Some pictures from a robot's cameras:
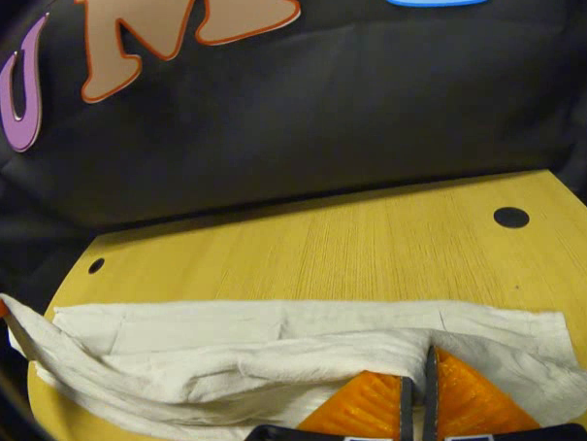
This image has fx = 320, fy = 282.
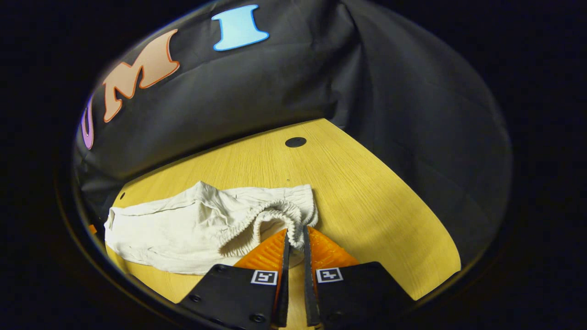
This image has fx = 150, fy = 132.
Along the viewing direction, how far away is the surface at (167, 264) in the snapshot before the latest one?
approx. 54.5 cm
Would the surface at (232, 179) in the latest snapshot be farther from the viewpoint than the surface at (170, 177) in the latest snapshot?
no
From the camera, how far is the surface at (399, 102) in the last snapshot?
approx. 39.2 cm
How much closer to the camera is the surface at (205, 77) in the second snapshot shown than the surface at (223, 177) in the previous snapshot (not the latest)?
23.8 cm
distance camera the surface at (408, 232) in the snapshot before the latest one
approx. 43.8 cm
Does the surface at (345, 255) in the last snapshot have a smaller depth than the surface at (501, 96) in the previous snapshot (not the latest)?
yes
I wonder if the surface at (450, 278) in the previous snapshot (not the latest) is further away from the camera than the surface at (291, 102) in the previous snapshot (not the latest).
no
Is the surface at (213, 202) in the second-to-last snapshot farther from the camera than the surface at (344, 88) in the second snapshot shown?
yes
